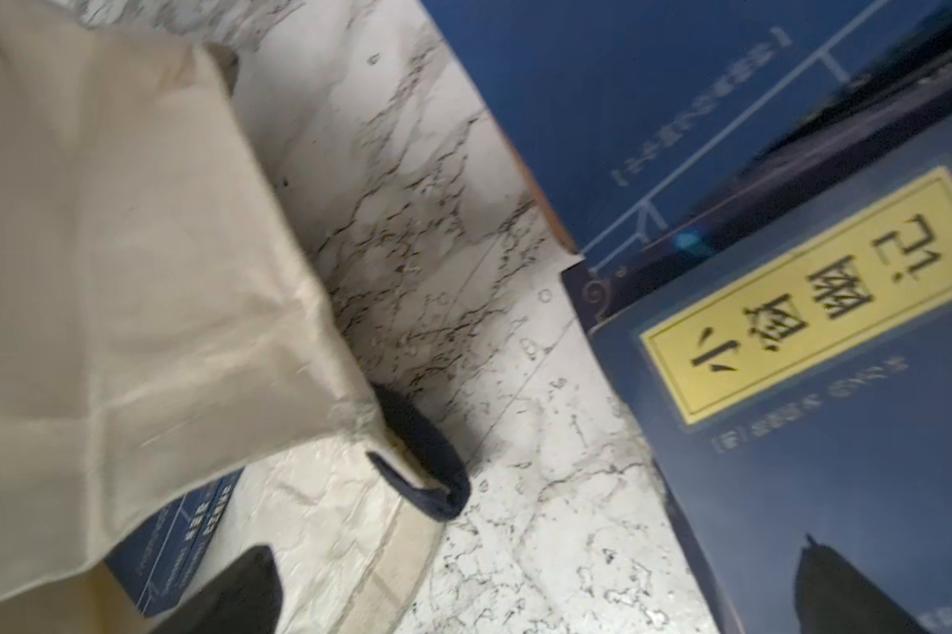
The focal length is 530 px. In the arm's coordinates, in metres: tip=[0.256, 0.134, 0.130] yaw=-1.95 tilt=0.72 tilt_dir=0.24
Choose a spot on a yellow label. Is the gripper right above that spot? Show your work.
Yellow label: pixel (913, 253)
Spot straight below the gripper: (670, 480)
Offset right in the picture ≈ 0.069 m
Offset up in the picture ≈ 0.064 m
Picture right, in the arm's axes = (cos(yaw), sin(yaw)) = (cos(-1.95), sin(-1.95)) = (-0.370, -0.929)
Picture up, in the arm's axes = (-sin(yaw), cos(yaw)) = (0.929, -0.370)
Move = offset right × picture right + offset up × picture up = 0.069 × (-0.370, -0.929) + 0.064 × (0.929, -0.370) = (0.034, -0.088) m
Goal = tip + move = (0.256, 0.134) + (0.034, -0.088) = (0.290, 0.046) m
Length of the move = √(0.034² + (-0.088)²) = 0.094 m
Lined up (within 0.02 m)? 0.094 ≥ 0.02, so no
